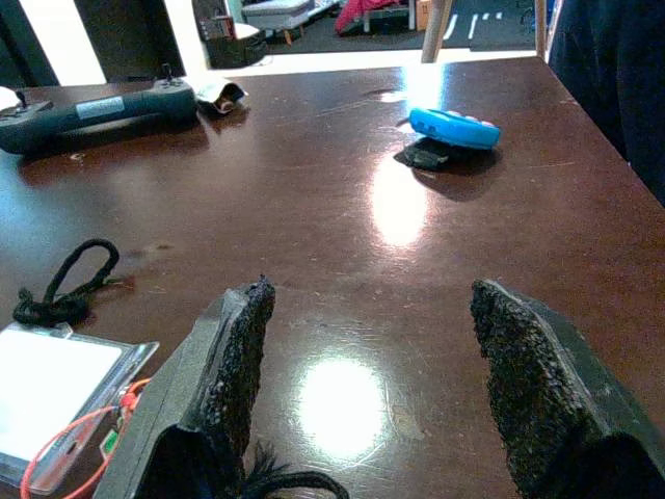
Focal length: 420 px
For my depth test, please say which of the spot at <28, 379> and the spot at <401, 153> is the farther object.
Answer: spot at <401, 153>
I need to know which of the spot at <536, 426> and the spot at <608, 304> is farther from the camera.
Answer: spot at <608, 304>
Estimate how far from the lens the spot at <619, 229> is. Answer in centimetres. Number only.
Answer: 25.7
What is the depth value of the spot at <310, 448>? Answer in centimetres. Number only.
Answer: 16.5
